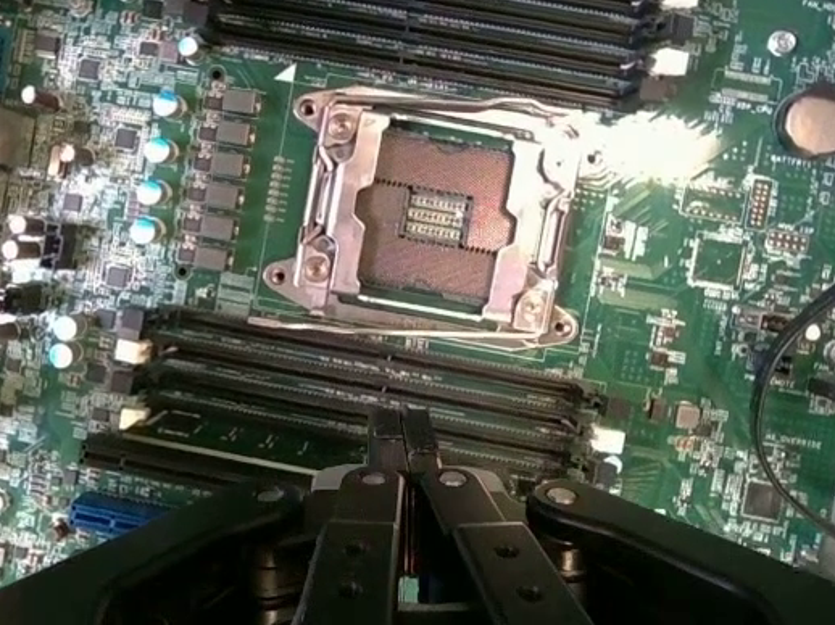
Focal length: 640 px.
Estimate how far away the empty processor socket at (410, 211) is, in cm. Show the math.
Actual span ≈ 8.2 cm
Opposite edges: (307, 201), (564, 227)
Apparent span = √((564 − 307)² + (227 − 201)²) = 258 px
Depth = focal length × actual span / apparent span = 640 × 8.2 / 258 = 20.3 cm
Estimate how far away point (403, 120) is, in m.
0.203
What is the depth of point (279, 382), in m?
0.208
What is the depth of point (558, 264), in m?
0.199
